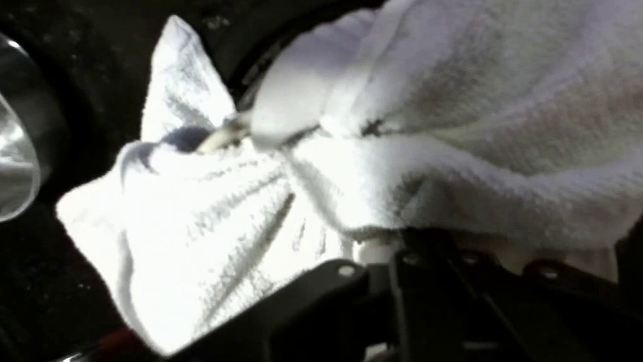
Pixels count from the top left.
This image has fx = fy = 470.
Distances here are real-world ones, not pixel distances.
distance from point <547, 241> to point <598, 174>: 0.022 m.
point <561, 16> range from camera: 0.118 m.
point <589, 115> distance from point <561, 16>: 0.026 m.
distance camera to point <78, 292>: 0.354 m.
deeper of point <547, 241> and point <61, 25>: Point <61, 25>.
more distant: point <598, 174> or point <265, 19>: Point <265, 19>.
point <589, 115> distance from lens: 0.118 m.
